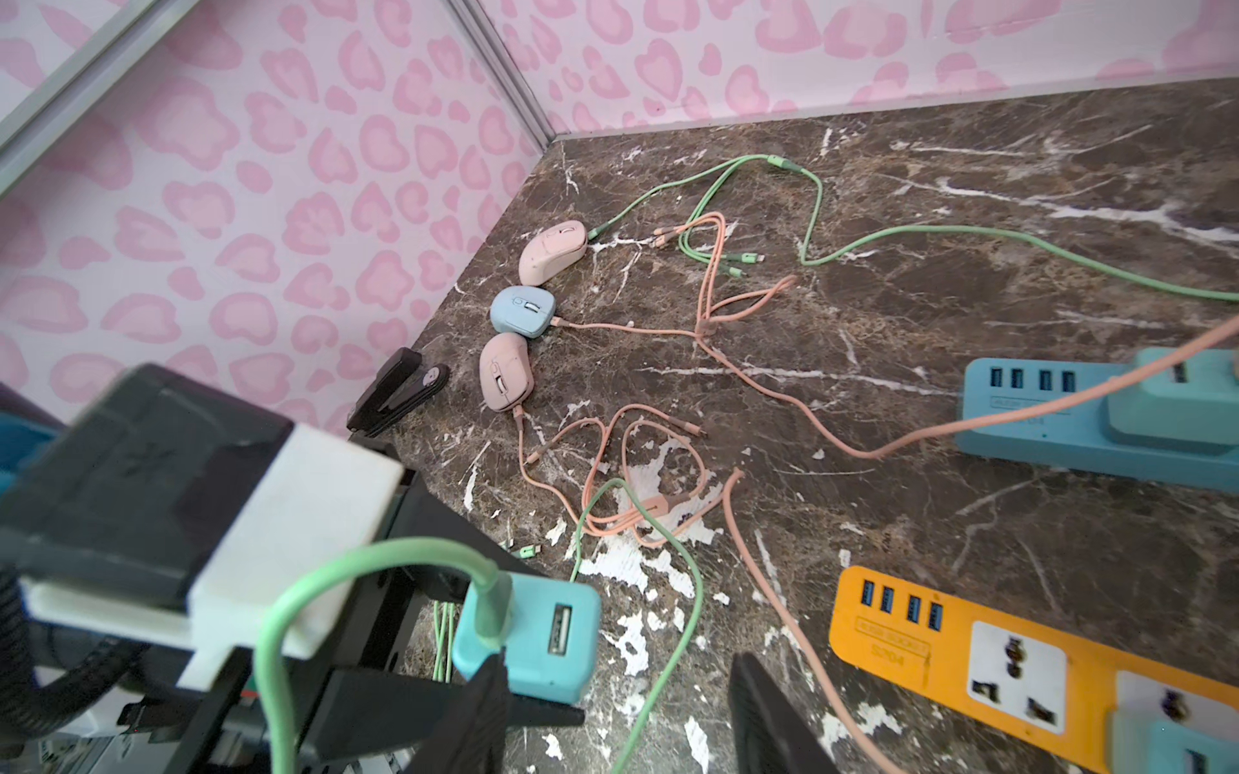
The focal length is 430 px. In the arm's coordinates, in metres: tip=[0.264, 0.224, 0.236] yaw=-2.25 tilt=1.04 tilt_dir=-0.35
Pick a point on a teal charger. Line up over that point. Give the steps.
Teal charger: at (557, 608)
Where the gripper would land: (792, 638)
Error right in the picture ≈ -0.031 m
Error up in the picture ≈ 0.006 m
Picture right, in the arm's axes = (cos(yaw), sin(yaw)) = (cos(-2.25), sin(-2.25)) = (-0.628, -0.778)
Picture up, in the arm's axes = (-sin(yaw), cos(yaw)) = (0.778, -0.628)
Move = error right · picture right + error up · picture up = -0.031 · (-0.628, -0.778) + 0.006 · (0.778, -0.628) = (0.024, 0.020) m
Goal = tip + move = (0.264, 0.224) + (0.024, 0.020) = (0.288, 0.244) m
Length of the move = √(0.024² + 0.020²) = 0.031 m
Lined up to begin with (within 0.02 m)? 0.031 ≥ 0.02, so no
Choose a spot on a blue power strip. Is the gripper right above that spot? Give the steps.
Blue power strip: at (1068, 439)
Where the gripper would land: (792, 638)
Error right in the picture ≈ 0.162 m
Error up in the picture ≈ 0.089 m
Picture right, in the arm's axes = (cos(yaw), sin(yaw)) = (cos(-2.25), sin(-2.25)) = (-0.628, -0.778)
Picture up, in the arm's axes = (-sin(yaw), cos(yaw)) = (0.778, -0.628)
Move = error right · picture right + error up · picture up = 0.162 · (-0.628, -0.778) + 0.089 · (0.778, -0.628) = (-0.032, -0.182) m
Goal = tip + move = (0.264, 0.224) + (-0.032, -0.182) = (0.232, 0.042) m
Length of the move = √((-0.032)² + (-0.182)²) = 0.185 m
Lined up (within 0.02 m)? 0.185 ≥ 0.02, so no
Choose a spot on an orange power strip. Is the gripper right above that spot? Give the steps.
Orange power strip: at (1030, 678)
Where the gripper would land: (792, 638)
Error right in the picture ≈ 0.108 m
Error up in the picture ≈ -0.016 m
Picture right, in the arm's axes = (cos(yaw), sin(yaw)) = (cos(-2.25), sin(-2.25)) = (-0.628, -0.778)
Picture up, in the arm's axes = (-sin(yaw), cos(yaw)) = (0.778, -0.628)
Move = error right · picture right + error up · picture up = 0.108 · (-0.628, -0.778) + (-0.016) · (0.778, -0.628) = (-0.080, -0.074) m
Goal = tip + move = (0.264, 0.224) + (-0.080, -0.074) = (0.184, 0.150) m
Length of the move = √((-0.080)² + (-0.074)²) = 0.109 m
Lined up (within 0.02 m)? 0.109 ≥ 0.02, so no
